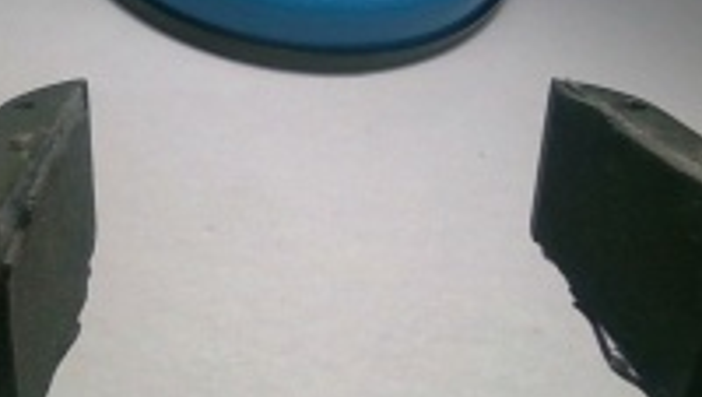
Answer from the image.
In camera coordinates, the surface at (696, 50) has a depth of 23.7 cm.
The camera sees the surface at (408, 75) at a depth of 20.3 cm.
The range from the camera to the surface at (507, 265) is 17.7 cm.
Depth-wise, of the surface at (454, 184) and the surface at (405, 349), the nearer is the surface at (405, 349).
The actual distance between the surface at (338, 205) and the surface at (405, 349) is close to 3.5 cm.
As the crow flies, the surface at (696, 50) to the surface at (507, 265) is 10.7 cm.
